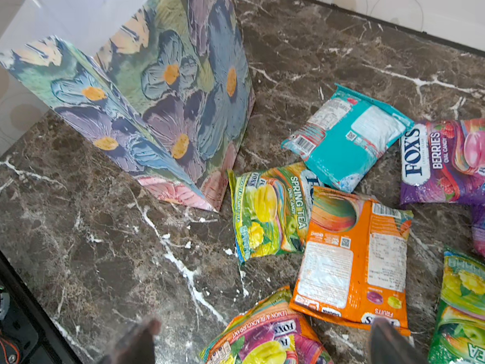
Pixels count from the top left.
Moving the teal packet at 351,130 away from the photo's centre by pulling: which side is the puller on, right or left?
Right

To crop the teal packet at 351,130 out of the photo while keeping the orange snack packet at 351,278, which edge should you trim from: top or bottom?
Top

